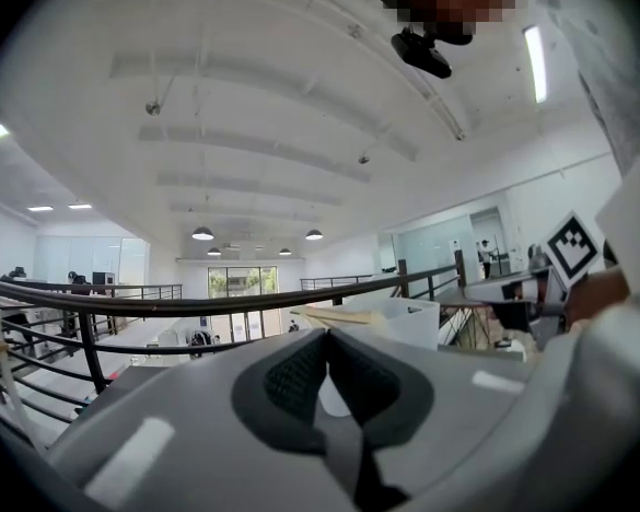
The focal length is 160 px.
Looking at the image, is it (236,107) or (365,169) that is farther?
(365,169)

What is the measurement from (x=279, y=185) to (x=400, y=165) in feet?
11.170

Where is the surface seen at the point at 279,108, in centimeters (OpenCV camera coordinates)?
(-72.1, -252.7, 222.0)

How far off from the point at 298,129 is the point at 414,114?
2.253m

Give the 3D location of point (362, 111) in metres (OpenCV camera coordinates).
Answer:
(0.746, -2.580, 2.291)

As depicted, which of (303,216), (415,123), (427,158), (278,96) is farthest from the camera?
(303,216)

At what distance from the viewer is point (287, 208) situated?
550.3cm

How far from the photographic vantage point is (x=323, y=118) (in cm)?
249.7

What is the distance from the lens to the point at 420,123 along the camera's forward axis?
2.366 meters

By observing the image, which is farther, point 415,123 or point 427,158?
point 427,158

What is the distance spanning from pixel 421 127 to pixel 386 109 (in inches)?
35.95

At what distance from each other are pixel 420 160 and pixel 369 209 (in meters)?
2.048

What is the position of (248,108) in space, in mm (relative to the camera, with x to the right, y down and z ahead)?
(-1244, -2501, 2119)

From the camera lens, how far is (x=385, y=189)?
4281mm

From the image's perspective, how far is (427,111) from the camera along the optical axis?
6.750ft

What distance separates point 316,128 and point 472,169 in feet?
10.808

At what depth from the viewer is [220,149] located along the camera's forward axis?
2.849m

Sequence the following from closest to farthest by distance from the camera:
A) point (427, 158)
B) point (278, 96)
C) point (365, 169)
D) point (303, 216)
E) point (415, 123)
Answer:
point (278, 96) < point (415, 123) < point (427, 158) < point (365, 169) < point (303, 216)

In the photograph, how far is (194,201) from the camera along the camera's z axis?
14.072 ft

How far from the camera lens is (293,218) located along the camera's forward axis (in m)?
5.920

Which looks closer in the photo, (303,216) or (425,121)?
(425,121)

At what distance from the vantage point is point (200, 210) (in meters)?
4.586

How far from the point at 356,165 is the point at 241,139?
2.806m
